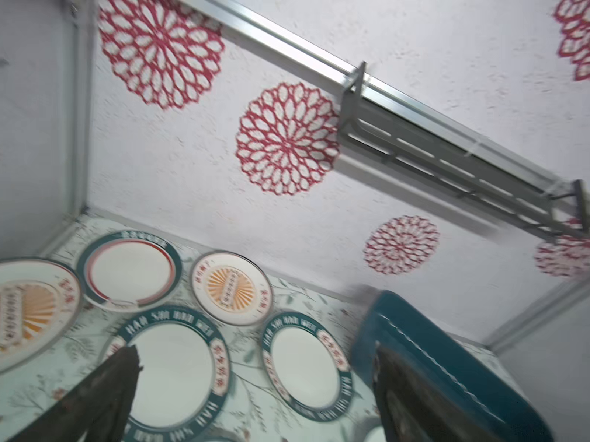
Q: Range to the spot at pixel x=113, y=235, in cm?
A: 43.2 cm
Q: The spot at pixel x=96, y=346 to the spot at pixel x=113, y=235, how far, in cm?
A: 20.3 cm
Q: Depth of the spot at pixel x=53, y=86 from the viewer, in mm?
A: 334 mm
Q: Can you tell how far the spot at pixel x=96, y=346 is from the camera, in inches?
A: 12.0 in
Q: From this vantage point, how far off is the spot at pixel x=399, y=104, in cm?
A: 45.7 cm
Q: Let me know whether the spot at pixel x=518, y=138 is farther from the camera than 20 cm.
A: Yes
